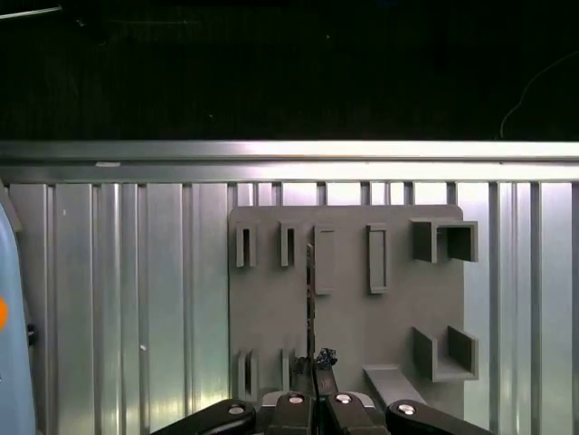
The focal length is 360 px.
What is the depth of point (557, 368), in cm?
33.0
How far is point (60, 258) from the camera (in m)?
0.310
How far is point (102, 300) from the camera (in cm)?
31.3
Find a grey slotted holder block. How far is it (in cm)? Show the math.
Location: (378, 294)
Edge pixels: (230, 310), (462, 310)
Size in the image = 462 - 230 = 232 px
Real size ~ 20.6 cm
Depth = focal length * real size / size in the image = 360 * 20.6 / 232 = 32.0 cm
